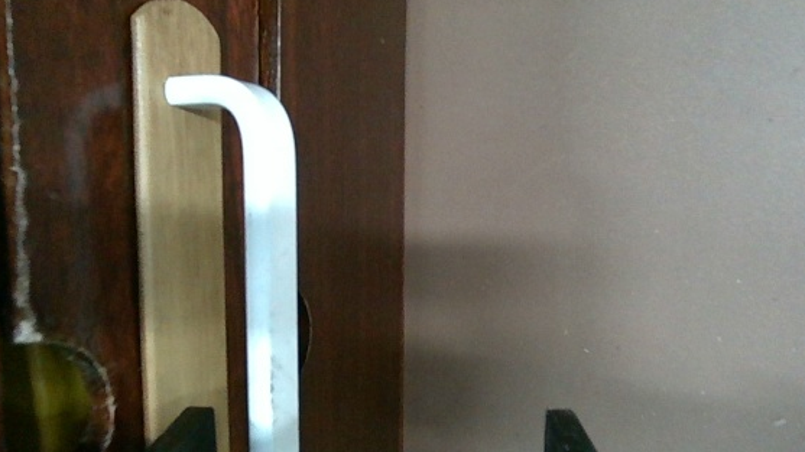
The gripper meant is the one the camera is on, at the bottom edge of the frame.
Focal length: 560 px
Operator: How far left or right of the fingertips is the brass-coloured backplate at (177, 237)?
Robot: It's 5.4 cm to the left.
Operator: Could you work out how far sideways the hand needs to shift to line up with the white bar at (273, 353)?
Robot: Maybe 2.5 cm to the left.
